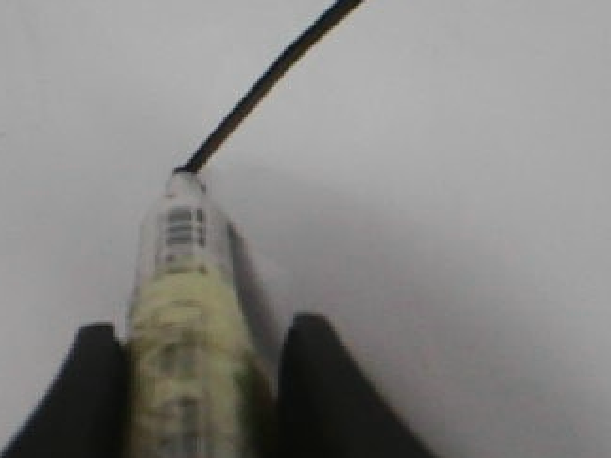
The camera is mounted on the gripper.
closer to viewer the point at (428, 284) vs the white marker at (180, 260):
The white marker at (180, 260)
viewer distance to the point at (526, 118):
5.7 in
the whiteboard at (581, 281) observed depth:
5.5 in
